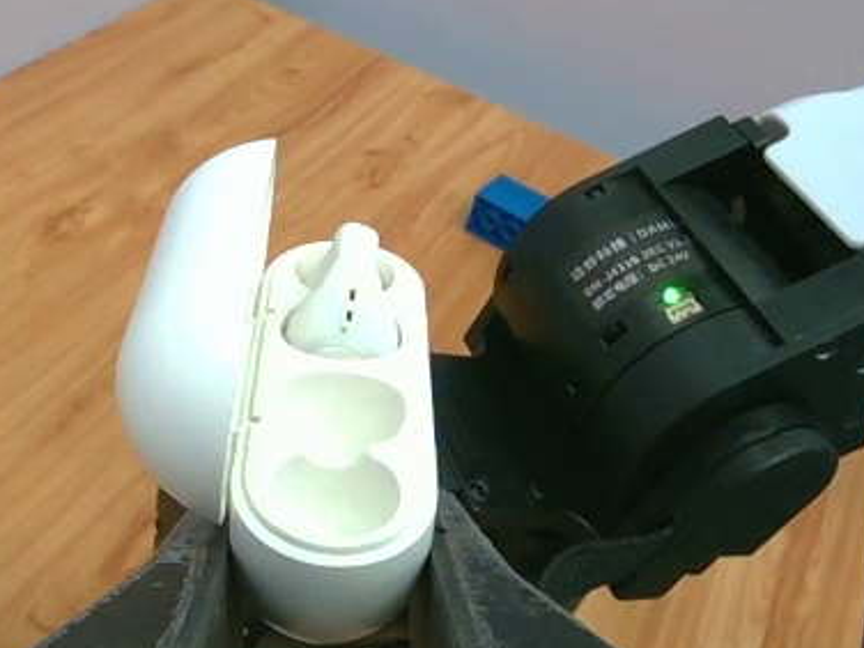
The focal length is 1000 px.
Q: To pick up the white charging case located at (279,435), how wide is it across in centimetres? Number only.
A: 5.1
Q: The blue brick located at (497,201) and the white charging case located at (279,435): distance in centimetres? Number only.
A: 60.5
